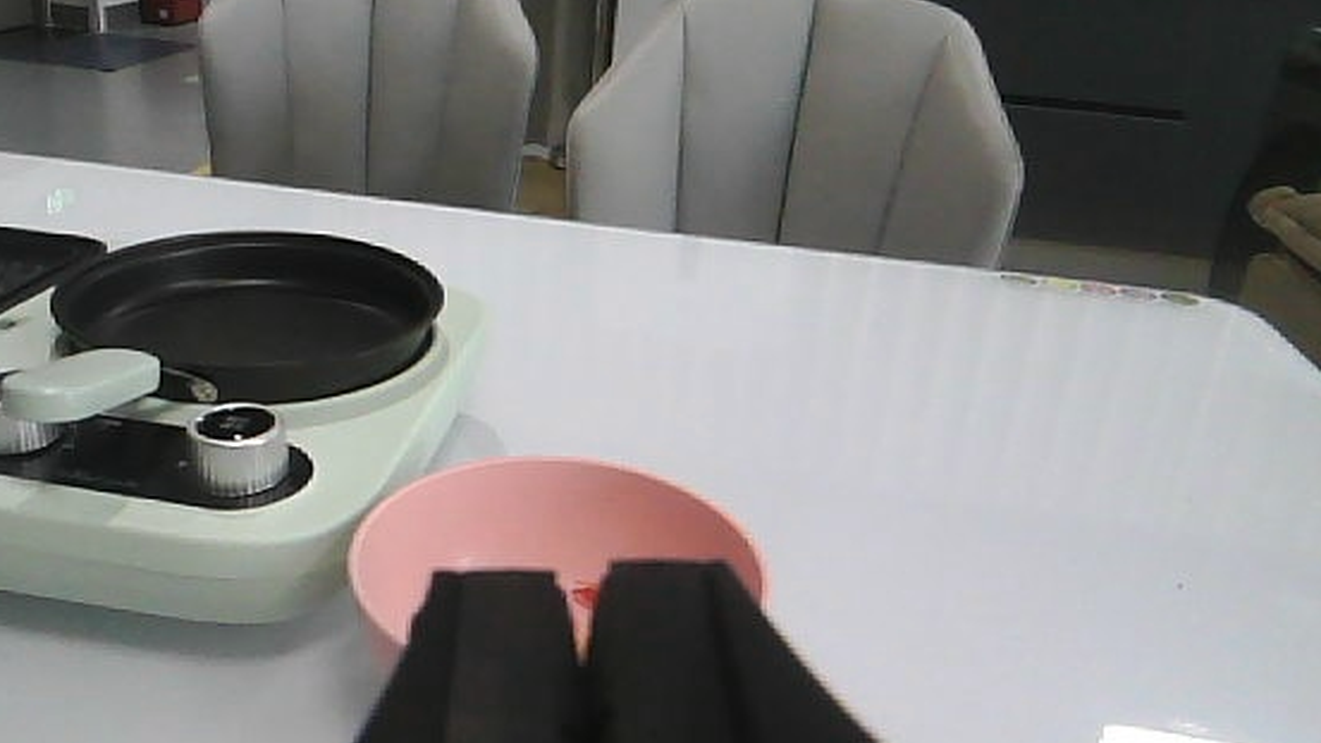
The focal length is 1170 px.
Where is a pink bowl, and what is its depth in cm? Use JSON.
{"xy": [557, 514], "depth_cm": 42.6}
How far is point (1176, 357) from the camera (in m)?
0.74
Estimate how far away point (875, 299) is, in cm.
79.7
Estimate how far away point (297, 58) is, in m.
1.74
